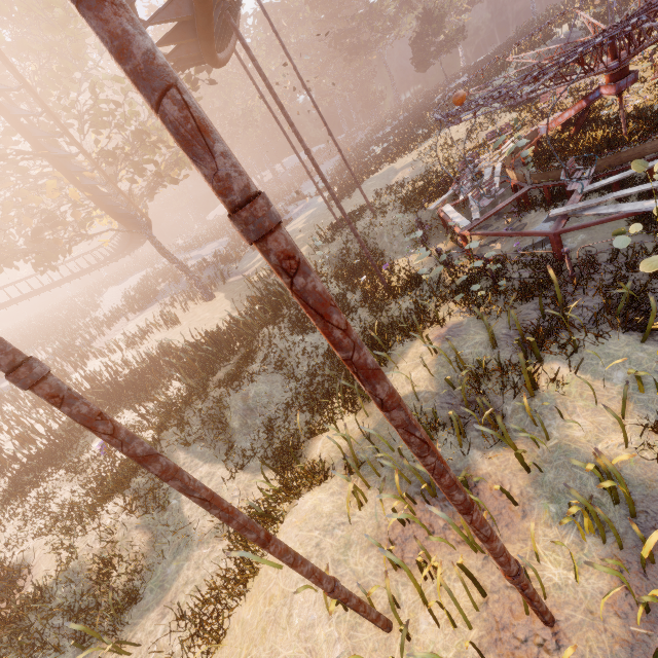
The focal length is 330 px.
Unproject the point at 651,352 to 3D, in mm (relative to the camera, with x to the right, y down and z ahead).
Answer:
(5737, 412, 5855)

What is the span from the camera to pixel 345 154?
174 feet

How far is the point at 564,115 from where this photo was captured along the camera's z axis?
1266 centimetres

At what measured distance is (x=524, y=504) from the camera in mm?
5188

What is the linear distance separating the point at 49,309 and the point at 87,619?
2184 inches

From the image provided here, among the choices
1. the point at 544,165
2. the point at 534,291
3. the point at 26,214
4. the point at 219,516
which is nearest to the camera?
the point at 219,516

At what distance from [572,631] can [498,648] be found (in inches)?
33.2

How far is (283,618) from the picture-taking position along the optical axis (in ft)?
17.8

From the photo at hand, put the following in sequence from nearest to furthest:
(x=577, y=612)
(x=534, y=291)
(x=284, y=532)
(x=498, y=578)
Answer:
(x=577, y=612) → (x=498, y=578) → (x=284, y=532) → (x=534, y=291)

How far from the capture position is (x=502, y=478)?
5672 millimetres

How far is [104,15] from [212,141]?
1.49ft

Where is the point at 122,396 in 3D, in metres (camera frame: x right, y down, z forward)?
(-10.27, 3.35, 16.39)

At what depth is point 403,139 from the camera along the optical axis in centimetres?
3180

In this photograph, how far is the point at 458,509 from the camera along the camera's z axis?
2.58 meters

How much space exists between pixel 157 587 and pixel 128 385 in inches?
449

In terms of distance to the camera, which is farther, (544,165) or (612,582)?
(544,165)

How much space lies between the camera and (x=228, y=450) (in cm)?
1034

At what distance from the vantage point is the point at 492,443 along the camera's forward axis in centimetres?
627

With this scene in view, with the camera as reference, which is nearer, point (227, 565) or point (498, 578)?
point (498, 578)

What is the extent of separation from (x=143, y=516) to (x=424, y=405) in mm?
7951

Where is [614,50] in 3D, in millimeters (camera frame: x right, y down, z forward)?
(8259, -8050, 9523)

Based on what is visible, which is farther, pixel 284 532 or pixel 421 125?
pixel 421 125

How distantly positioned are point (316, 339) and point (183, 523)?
6.92m
